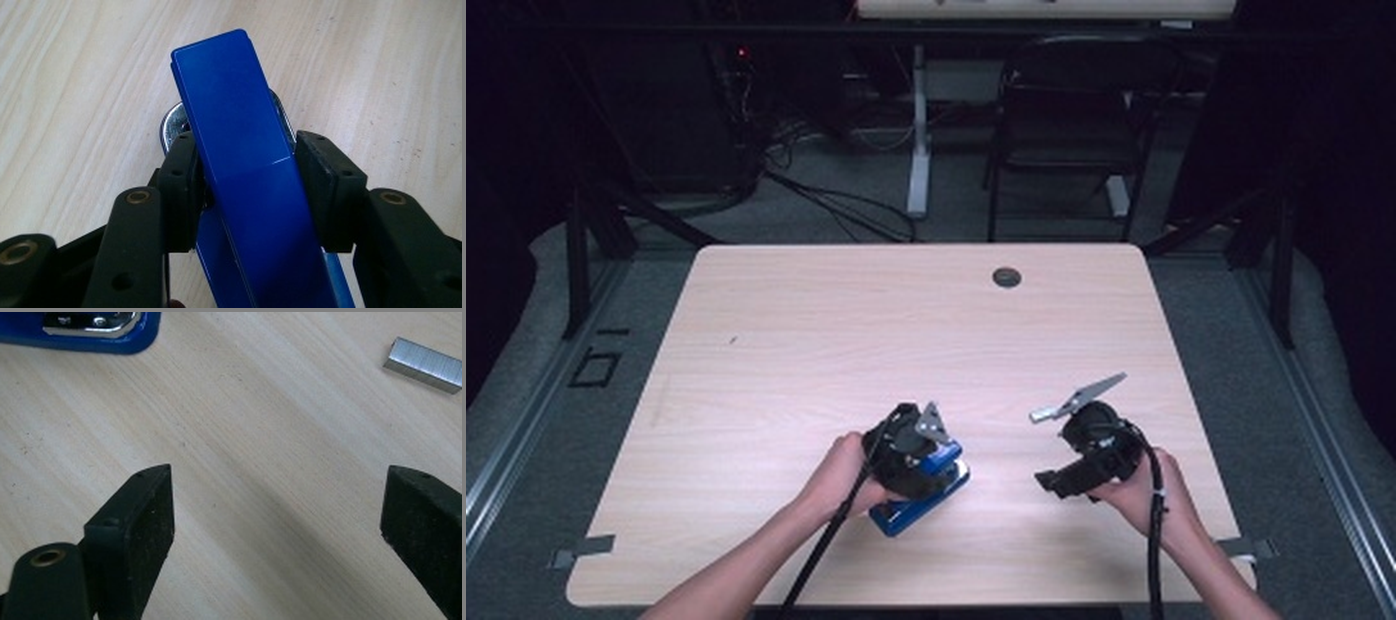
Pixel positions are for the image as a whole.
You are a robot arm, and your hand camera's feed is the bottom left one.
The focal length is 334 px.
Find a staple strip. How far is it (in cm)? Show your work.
Location: (429, 364)
Endpoints: (422, 381), (434, 350)
Size in the image = √((434 - 422)² + (381 - 350)²) = 33 px
Physical size ≈ 1.5 cm
Depth = focal length · physical size / size in the image = 334 · 1.5 / 33 = 15.2 cm
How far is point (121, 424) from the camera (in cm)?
16.4
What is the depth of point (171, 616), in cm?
14.7
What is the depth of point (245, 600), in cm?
14.7
